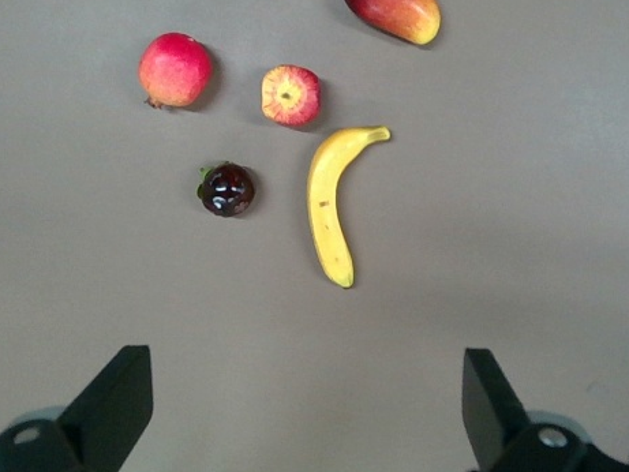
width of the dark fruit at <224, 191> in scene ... 60 millimeters.
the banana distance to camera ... 590 millimeters.
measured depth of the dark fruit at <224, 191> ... 580 millimeters.
